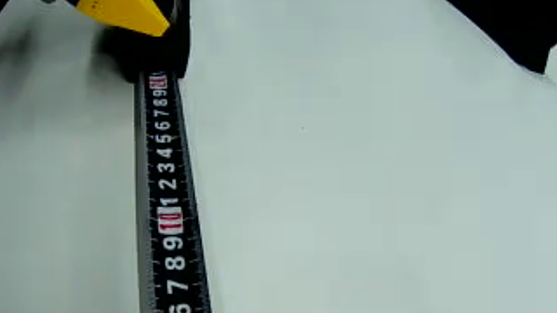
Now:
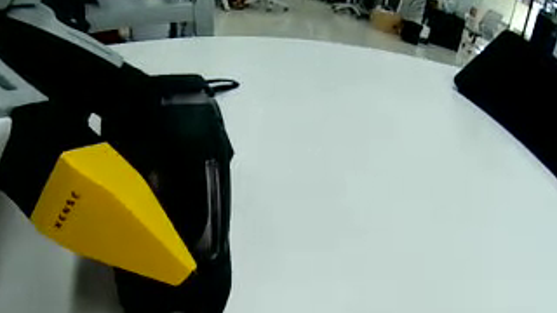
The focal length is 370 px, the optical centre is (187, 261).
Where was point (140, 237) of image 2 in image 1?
[137, 8]
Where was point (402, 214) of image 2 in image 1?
[339, 41]
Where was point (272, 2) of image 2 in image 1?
out of view
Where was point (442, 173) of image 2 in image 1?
[386, 26]
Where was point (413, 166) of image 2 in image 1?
[358, 18]
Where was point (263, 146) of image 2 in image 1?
out of view
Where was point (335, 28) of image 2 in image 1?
out of view
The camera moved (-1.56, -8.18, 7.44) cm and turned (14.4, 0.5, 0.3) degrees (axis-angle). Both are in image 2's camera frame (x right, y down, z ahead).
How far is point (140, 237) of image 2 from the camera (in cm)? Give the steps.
In image 1: (137, 8)
Lens distortion: too large to triangulate
Depth by eye ≈ 10.4 cm
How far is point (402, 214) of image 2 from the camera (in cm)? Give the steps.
In image 1: (339, 41)
Lens distortion: too large to triangulate
Depth by eye ≈ 19.9 cm
